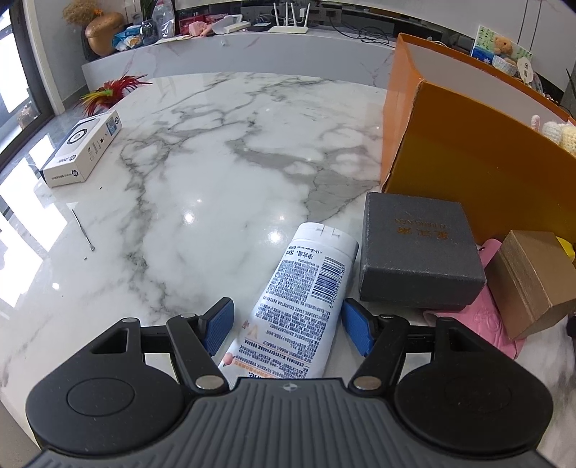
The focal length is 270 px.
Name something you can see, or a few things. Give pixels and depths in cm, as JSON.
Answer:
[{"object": "white tube", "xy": [306, 306], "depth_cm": 12.9}, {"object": "grey box", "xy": [419, 252], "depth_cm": 13.2}, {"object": "white carton", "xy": [83, 151], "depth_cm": 23.0}]

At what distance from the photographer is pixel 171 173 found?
0.792 ft

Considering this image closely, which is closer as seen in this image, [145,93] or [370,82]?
[145,93]

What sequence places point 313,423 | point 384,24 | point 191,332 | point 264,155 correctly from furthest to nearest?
point 384,24 > point 264,155 > point 191,332 > point 313,423

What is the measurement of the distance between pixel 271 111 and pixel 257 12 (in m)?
1.408

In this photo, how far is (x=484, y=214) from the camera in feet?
0.546

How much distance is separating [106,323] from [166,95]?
1.220 feet

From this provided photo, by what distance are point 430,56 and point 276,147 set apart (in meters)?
0.231

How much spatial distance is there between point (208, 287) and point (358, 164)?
17.8cm

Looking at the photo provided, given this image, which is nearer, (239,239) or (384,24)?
(239,239)

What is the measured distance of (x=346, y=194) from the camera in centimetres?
22.5

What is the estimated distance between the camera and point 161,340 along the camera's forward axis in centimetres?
8.5

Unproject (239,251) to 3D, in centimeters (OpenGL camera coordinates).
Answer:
(-3.6, -0.7, -19.0)

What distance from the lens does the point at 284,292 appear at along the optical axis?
133mm

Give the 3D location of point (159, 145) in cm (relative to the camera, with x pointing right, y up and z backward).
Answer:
(-15.1, 11.1, -27.3)

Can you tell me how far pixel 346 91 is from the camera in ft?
1.179

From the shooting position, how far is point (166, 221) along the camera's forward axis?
206mm

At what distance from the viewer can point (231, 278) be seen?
17.7cm
